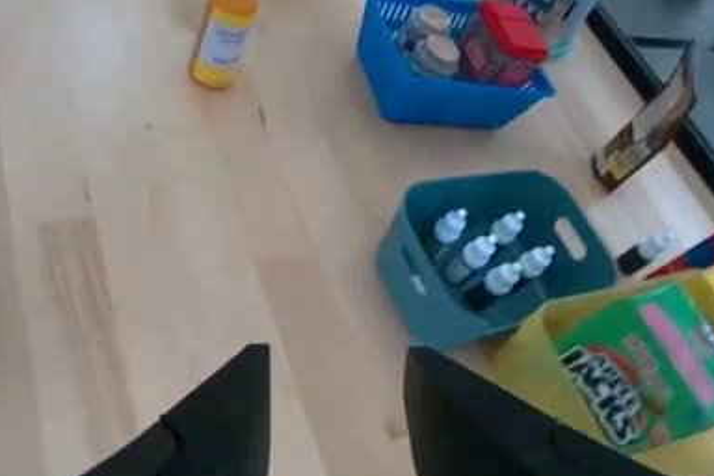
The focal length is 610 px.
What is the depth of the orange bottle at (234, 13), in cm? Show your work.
Physical size: about 3.2 cm
Edge pixels: (206, 6), (253, 18)
Size in the image = sqrt((253 - 206)^2 + (18 - 6)^2) = 49 px
Distance = focal length * physical size / size in the image = 610 * 3.2 / 49 = 39.8 cm
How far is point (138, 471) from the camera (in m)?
0.062
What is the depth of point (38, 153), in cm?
37.9
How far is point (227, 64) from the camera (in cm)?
44.0
